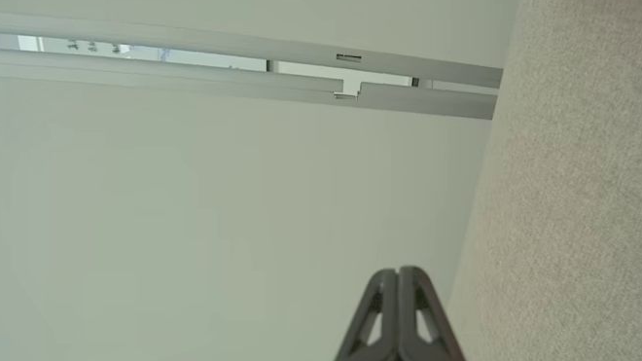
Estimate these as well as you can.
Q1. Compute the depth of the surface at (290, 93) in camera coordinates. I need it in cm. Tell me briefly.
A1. The z-distance from the camera to the surface at (290, 93) is 73.1 cm.

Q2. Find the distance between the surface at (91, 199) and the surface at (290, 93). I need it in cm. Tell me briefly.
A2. distance from the surface at (91, 199) to the surface at (290, 93) is roughly 35.8 cm

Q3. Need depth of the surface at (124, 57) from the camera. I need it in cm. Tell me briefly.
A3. Measured from the camera, the surface at (124, 57) is 71.8 cm away.

